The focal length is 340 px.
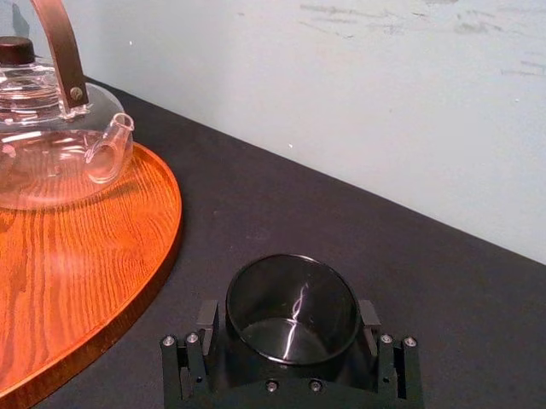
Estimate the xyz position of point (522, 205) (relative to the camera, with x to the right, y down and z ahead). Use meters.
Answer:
(0.220, -0.004, 0.295)

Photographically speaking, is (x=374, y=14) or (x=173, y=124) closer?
(x=374, y=14)

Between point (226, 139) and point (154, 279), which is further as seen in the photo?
point (226, 139)

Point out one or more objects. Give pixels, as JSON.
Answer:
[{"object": "glass", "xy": [292, 311]}]

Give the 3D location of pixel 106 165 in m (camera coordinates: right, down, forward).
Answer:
(-0.140, -0.037, 0.277)

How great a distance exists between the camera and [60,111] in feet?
0.84

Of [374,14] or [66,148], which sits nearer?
[66,148]

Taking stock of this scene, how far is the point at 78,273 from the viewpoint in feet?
0.77

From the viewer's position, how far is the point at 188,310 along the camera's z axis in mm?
223

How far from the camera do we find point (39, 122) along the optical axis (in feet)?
0.82

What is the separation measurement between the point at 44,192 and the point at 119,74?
0.35 m

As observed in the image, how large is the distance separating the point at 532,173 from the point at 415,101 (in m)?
0.12

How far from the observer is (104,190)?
0.31 metres

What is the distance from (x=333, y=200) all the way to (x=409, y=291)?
12.4cm

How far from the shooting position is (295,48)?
0.35m

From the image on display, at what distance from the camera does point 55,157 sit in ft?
0.84

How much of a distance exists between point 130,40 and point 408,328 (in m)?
0.52

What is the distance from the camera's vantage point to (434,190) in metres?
0.33
